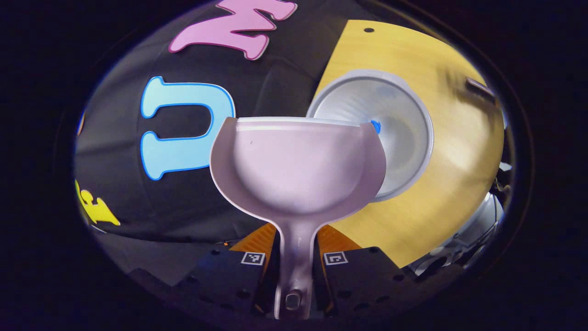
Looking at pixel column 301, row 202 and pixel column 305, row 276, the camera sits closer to pixel column 305, row 276.
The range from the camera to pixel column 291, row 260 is 93 mm.
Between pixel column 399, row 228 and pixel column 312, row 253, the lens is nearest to pixel column 312, row 253.
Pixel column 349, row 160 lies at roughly 159 mm from the camera.
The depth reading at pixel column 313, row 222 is 118 mm.
